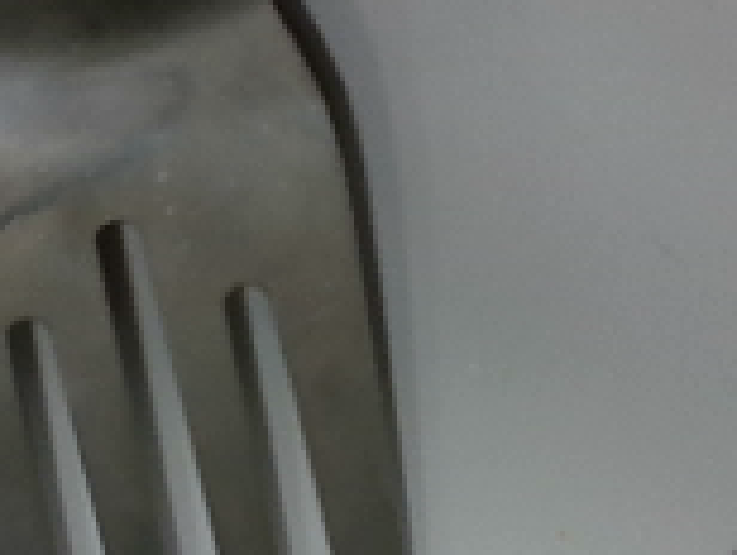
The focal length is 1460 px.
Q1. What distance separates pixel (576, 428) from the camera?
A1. 0.143 m

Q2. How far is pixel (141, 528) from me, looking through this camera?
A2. 0.143 m

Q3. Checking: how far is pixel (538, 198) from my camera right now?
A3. 0.135 m

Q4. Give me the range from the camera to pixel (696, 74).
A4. 0.132 m

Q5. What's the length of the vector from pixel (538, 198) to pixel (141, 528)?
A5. 0.050 m

